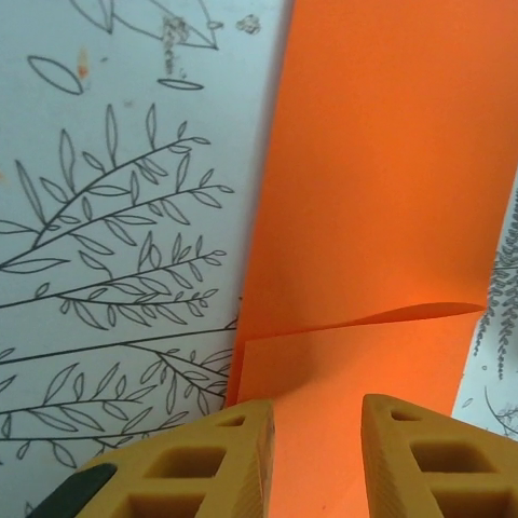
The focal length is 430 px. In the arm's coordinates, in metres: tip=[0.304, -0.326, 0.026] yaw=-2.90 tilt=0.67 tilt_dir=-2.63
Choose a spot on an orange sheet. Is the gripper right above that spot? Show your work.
Orange sheet: at (406, 97)
Where the gripper would land: (289, 394)
Error right in the picture ≈ 0.037 m
Error up in the picture ≈ 0.068 m
Picture right, in the arm's axes = (cos(yaw), sin(yaw)) = (cos(-2.90), sin(-2.90)) = (-0.971, -0.239)
Picture up, in the arm's axes = (-sin(yaw), cos(yaw)) = (0.239, -0.971)
Move = error right * picture right + error up * picture up = 0.037 * (-0.971, -0.239) + 0.068 * (0.239, -0.971) = (-0.020, -0.075) m
Target = tip + move = (0.304, -0.326) + (-0.020, -0.075) = (0.284, -0.401) m
Length of the move = sqrt((-0.020)^2 + (-0.075)^2) = 0.078 m
Lined up (within 0.02 m)? 0.078 >= 0.02, so no
